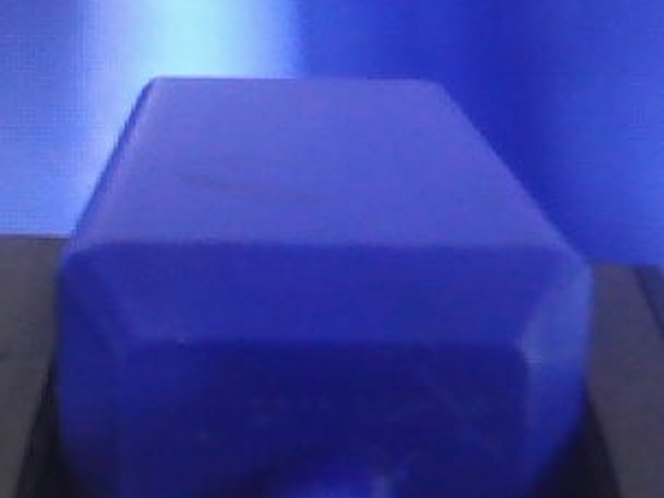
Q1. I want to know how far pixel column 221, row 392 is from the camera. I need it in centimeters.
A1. 8.1 centimeters

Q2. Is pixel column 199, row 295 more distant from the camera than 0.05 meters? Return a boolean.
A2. true

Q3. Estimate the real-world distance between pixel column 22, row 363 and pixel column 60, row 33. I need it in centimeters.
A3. 23.3 centimeters

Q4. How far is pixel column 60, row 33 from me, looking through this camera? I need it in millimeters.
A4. 309 millimeters

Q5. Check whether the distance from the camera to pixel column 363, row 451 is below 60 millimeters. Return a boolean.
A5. false

